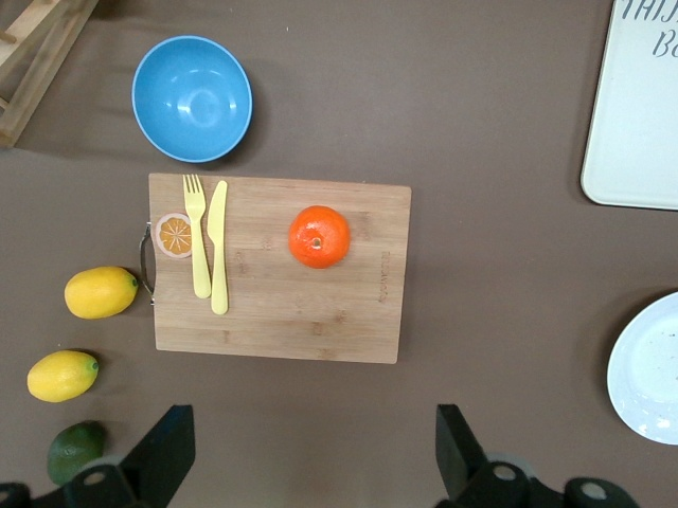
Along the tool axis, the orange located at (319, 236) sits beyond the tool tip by 30.6 cm.
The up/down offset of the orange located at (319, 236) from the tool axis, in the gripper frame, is 6.1 cm up.
